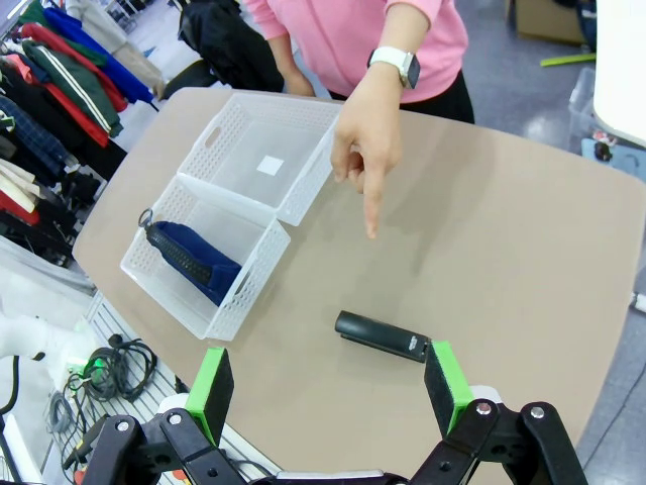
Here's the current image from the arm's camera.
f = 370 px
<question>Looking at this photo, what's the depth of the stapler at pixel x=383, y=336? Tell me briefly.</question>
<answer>About 425 mm.</answer>
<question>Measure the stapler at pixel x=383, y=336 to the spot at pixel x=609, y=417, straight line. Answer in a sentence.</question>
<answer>My estimate is 1195 mm.</answer>
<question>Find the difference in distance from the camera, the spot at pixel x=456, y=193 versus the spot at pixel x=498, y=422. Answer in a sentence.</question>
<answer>I'd say 422 mm.</answer>
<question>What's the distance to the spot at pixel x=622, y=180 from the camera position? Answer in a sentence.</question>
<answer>It's 404 mm away.</answer>
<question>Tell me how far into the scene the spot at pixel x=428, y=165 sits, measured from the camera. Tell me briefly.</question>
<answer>547 mm.</answer>
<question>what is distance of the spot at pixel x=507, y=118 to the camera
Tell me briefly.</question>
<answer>About 1547 mm.</answer>
